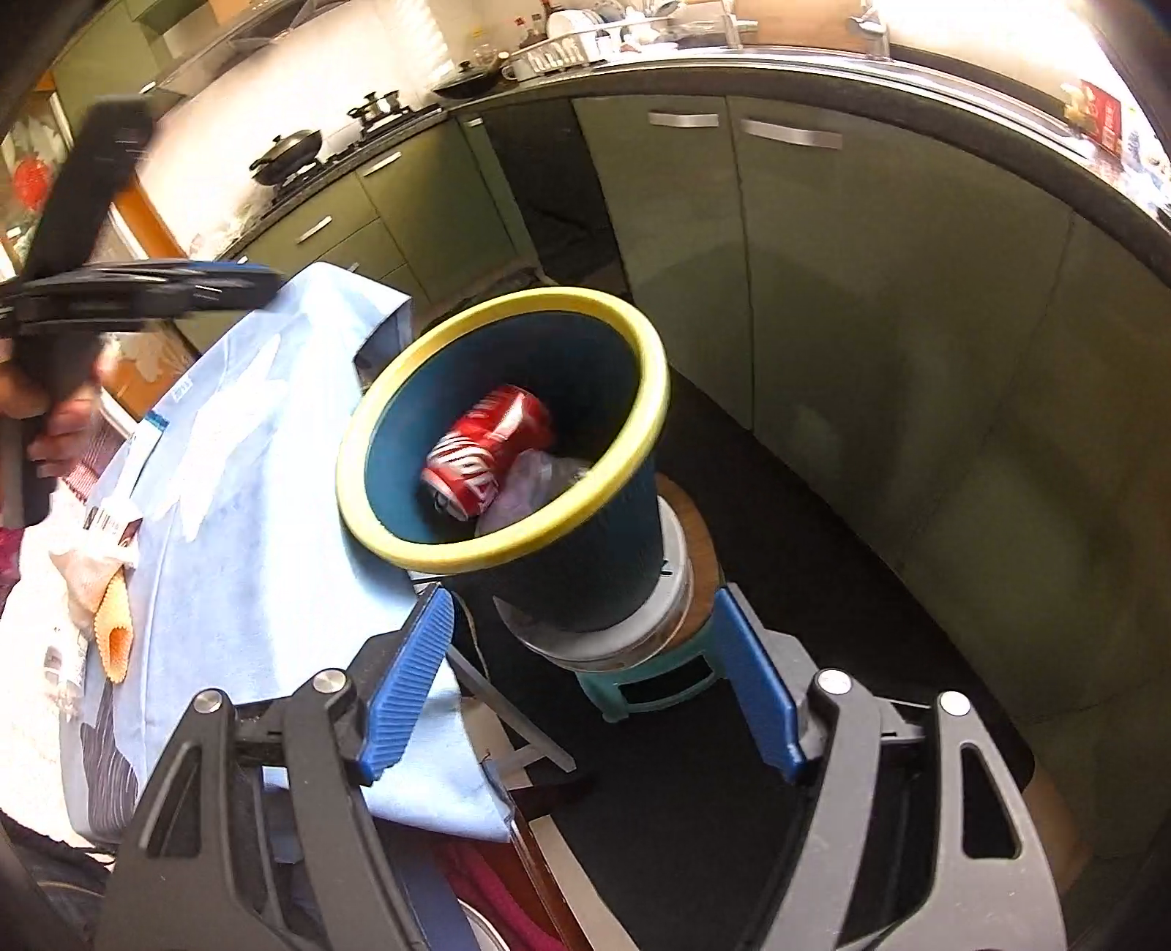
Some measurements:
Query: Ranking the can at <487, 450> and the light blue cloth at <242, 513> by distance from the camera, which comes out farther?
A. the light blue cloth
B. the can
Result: B. the can
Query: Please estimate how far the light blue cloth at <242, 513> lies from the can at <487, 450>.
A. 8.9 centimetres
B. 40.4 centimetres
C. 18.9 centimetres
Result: C. 18.9 centimetres
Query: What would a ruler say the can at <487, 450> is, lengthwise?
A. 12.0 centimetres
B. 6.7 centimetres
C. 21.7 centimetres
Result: A. 12.0 centimetres
